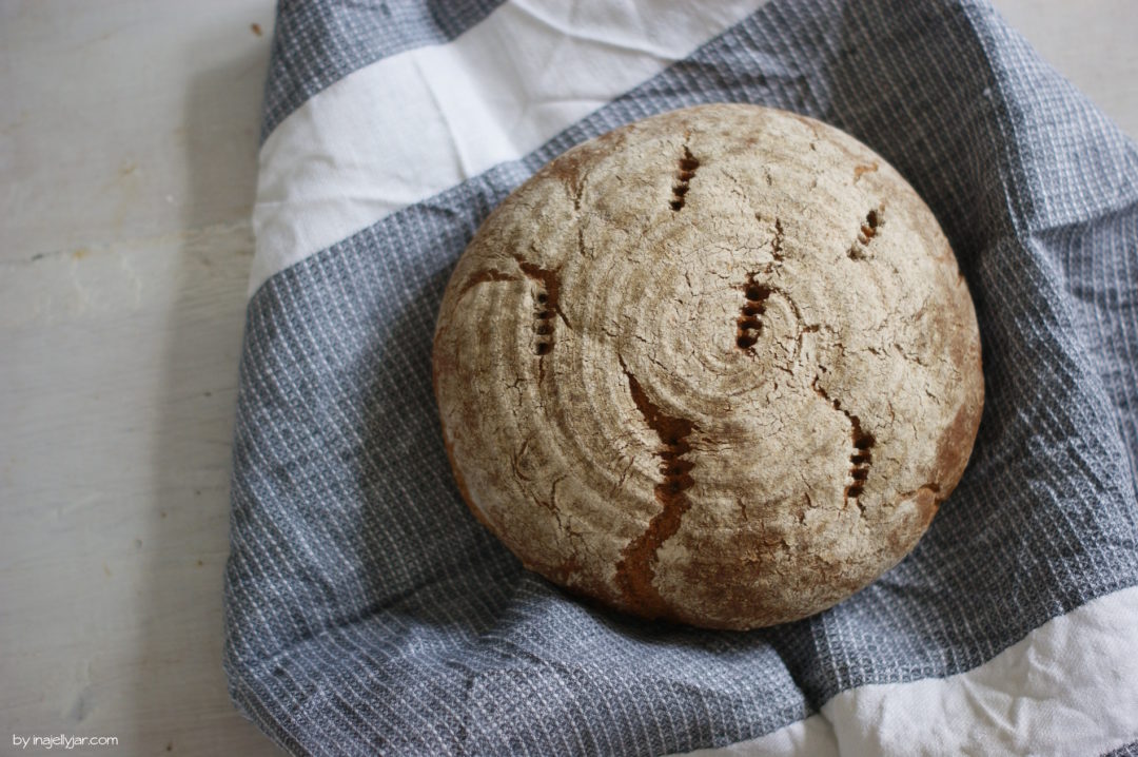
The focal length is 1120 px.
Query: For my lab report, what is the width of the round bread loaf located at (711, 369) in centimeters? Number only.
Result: 23
